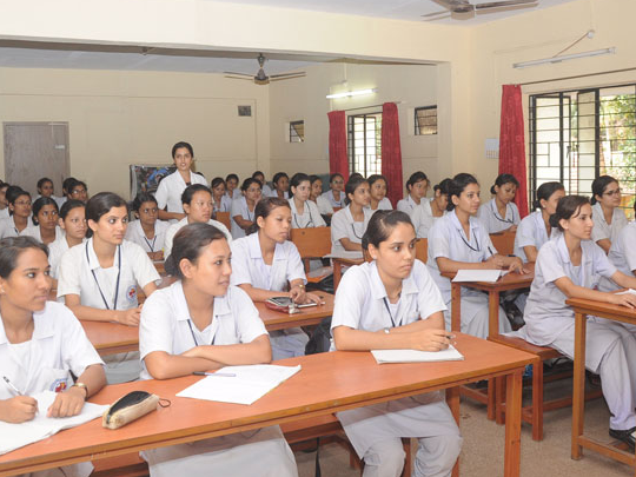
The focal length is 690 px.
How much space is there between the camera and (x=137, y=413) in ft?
6.84

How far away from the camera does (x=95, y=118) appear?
13.3 m

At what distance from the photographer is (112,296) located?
3890mm

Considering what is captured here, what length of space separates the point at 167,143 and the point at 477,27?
724 centimetres

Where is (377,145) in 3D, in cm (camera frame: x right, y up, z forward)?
(100, 155, 1144)

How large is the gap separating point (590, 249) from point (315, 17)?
496 centimetres

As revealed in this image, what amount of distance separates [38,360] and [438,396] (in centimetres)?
166

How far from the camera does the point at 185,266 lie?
107 inches

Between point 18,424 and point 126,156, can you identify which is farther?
point 126,156

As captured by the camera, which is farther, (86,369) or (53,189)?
(53,189)

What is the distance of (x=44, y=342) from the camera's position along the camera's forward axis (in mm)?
2514

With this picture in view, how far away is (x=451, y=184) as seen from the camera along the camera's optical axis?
529 centimetres

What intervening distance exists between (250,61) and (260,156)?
8.93 feet

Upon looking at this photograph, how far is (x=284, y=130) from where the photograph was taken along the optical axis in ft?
46.6

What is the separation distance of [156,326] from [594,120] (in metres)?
6.51

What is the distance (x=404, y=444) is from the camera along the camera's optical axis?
10.5ft

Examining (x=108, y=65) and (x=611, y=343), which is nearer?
(x=611, y=343)

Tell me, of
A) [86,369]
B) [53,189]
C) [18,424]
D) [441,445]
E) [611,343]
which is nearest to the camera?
[18,424]

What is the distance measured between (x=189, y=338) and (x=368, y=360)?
72 centimetres

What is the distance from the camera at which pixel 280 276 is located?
4.35m

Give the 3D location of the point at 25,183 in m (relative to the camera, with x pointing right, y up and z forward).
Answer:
(-5.42, 1.03, 13.00)

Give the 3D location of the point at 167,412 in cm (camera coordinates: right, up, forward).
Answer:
(-46, -54, 217)

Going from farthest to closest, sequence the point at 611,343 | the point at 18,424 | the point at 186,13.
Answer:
1. the point at 186,13
2. the point at 611,343
3. the point at 18,424
